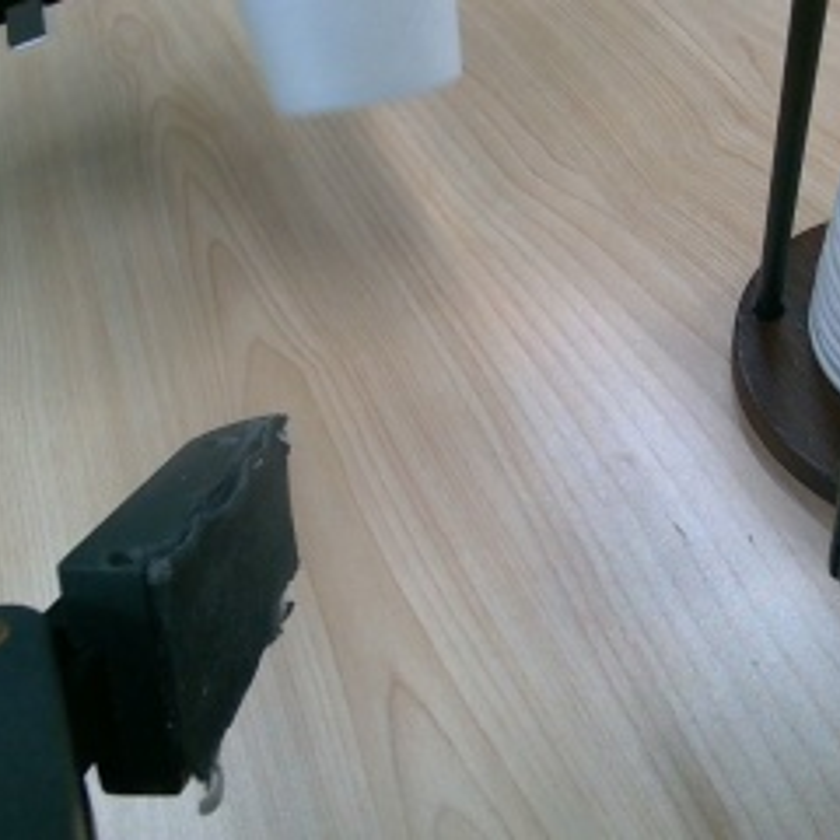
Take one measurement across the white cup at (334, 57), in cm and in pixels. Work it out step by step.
True size ≈ 5.4 cm
Opposite edges: (257, 57), (460, 57)
Size in pixels = 460 − 257 = 203 px
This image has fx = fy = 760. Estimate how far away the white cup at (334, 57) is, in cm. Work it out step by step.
Distance from the camera = focal length × true size ÷ size in pixels = 760 × 5.4 ÷ 203 = 20.2 cm
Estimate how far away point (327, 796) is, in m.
0.171
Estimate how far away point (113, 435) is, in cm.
24.1
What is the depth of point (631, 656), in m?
0.178
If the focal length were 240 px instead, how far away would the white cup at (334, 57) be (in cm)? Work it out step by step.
Distance from the camera = focal length × true size ÷ size in pixels = 240 × 5.4 ÷ 203 = 6.4 cm
